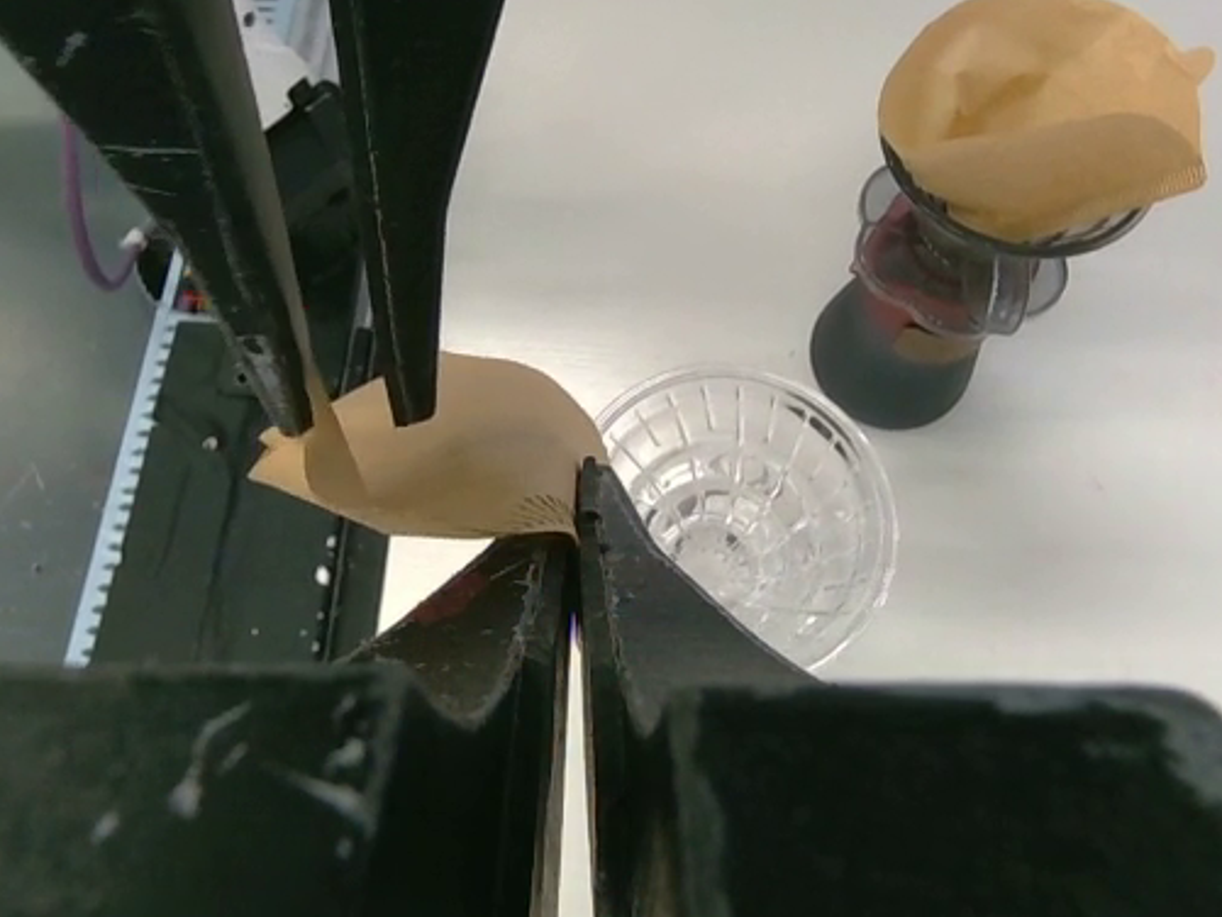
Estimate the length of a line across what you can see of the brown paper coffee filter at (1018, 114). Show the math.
True size ≈ 10.8 cm
Endpoints: (879, 114), (1198, 114)
Size in pixels = 1198 − 879 = 319 px
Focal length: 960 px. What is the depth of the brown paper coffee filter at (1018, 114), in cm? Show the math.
Depth = focal length × true size ÷ size in pixels = 960 × 10.8 ÷ 319 = 32.5 cm
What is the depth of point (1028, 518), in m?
0.513
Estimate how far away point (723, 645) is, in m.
0.081
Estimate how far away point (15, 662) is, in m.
0.483
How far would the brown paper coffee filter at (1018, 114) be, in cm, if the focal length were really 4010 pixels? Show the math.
Depth = focal length × true size ÷ size in pixels = 4010 × 10.8 ÷ 319 = 135.8 cm
